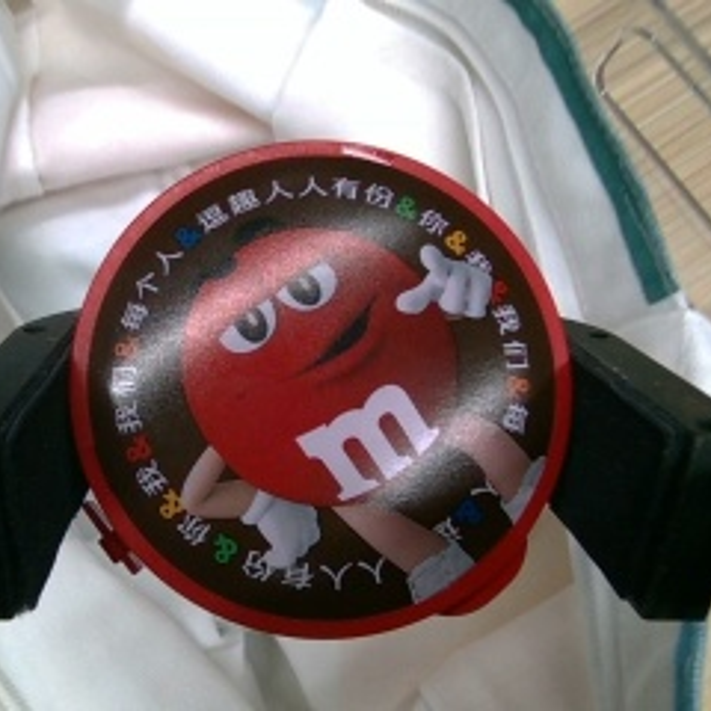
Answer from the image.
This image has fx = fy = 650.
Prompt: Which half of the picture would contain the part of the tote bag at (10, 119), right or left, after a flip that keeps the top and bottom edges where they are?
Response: right

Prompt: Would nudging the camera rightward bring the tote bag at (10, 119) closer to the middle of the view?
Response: no

